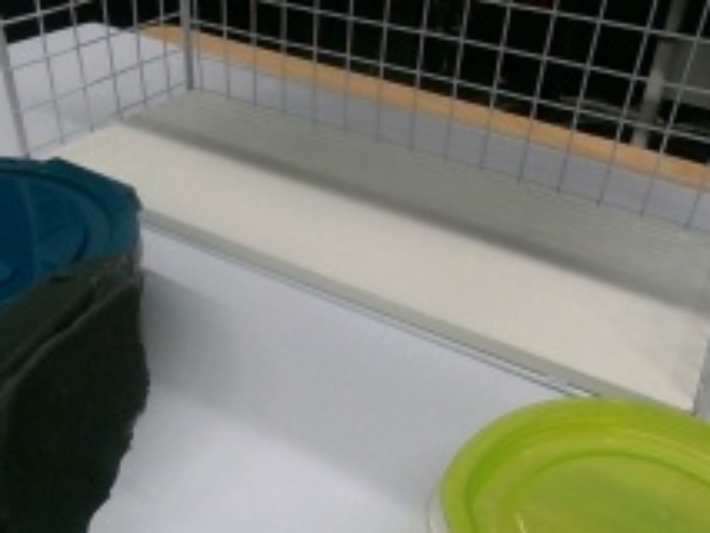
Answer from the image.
the spot at [338, 468] depth value - 0.279m.
the spot at [705, 228] depth value - 0.432m.
the spot at [475, 188] depth value - 0.442m.
the spot at [68, 91] depth value - 0.573m.
